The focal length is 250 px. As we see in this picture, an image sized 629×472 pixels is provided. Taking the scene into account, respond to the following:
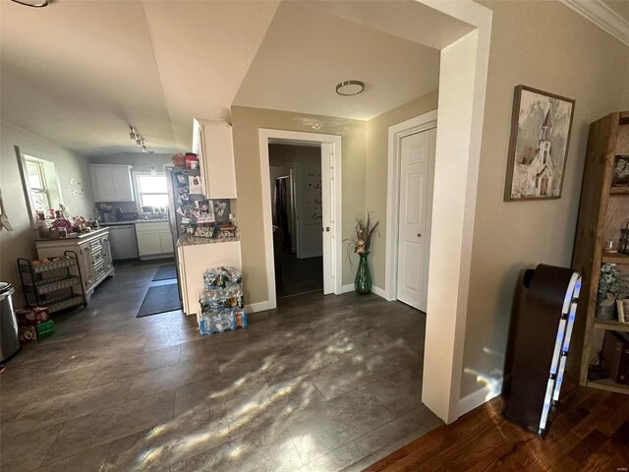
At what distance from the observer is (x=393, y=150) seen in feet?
9.82

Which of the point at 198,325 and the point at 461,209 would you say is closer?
the point at 461,209

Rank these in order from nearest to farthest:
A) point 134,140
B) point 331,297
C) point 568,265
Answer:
point 568,265
point 331,297
point 134,140

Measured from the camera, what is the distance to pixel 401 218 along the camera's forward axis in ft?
10.2

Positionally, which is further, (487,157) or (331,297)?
(331,297)

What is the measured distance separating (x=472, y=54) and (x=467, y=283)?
3.69ft

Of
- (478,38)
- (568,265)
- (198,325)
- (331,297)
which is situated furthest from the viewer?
(331,297)

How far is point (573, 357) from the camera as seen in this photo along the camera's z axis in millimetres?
1912

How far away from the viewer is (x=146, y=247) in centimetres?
562

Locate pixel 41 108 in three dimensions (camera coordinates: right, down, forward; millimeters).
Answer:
(-3096, -1445, 2857)

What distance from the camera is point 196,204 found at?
126 inches

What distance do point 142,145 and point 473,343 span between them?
18.2 feet

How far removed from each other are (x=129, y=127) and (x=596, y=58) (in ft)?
16.5

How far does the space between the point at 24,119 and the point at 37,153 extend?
30.5 inches

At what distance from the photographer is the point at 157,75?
214 cm

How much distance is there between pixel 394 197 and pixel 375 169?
49cm

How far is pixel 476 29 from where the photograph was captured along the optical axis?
3.76 feet

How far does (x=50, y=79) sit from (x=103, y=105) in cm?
64

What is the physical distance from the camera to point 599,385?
1789 millimetres

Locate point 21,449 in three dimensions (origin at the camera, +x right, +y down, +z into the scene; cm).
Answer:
(-167, 121, 143)

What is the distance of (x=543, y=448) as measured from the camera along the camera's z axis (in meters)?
1.37

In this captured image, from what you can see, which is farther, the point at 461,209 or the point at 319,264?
the point at 319,264

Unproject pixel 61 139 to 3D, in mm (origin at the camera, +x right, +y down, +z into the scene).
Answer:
(-4076, -1559, 4055)
